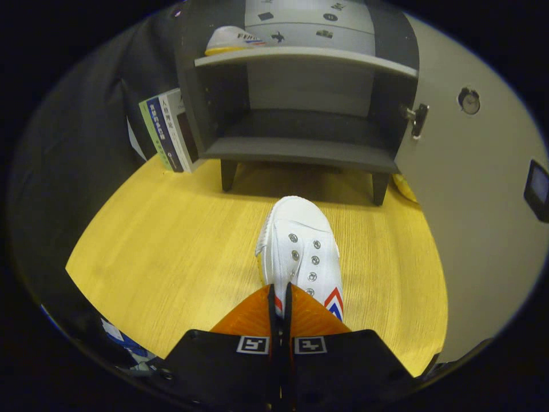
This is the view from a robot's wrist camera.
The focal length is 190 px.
<question>What's the camera's distance to the spot at (172, 320)?</question>
<answer>0.215 metres</answer>
<question>What's the camera's distance to the spot at (422, 167)?</question>
<answer>0.169 metres</answer>
<question>What's the camera's distance to the spot at (207, 166)?</question>
<answer>0.490 metres</answer>
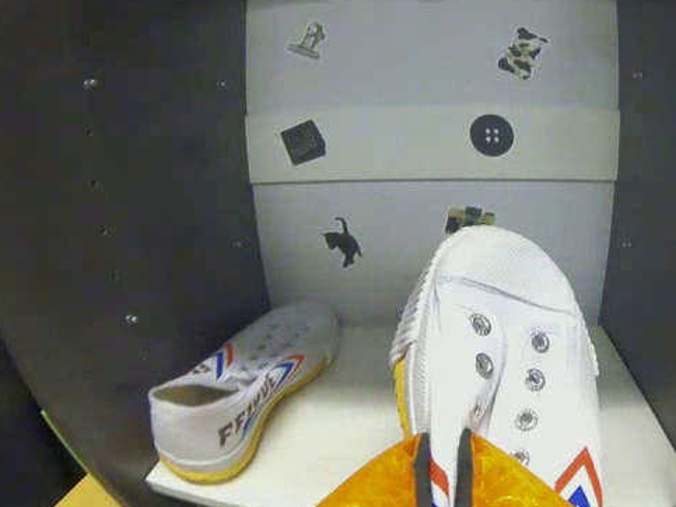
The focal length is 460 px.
<question>What's the camera's distance to the spot at (206, 235)?</question>
<answer>0.378 metres</answer>
<question>What's the camera's distance to the spot at (407, 199)?</question>
<answer>0.424 metres</answer>
<question>What's the camera's distance to the spot at (343, 311)?</question>
<answer>0.485 metres</answer>
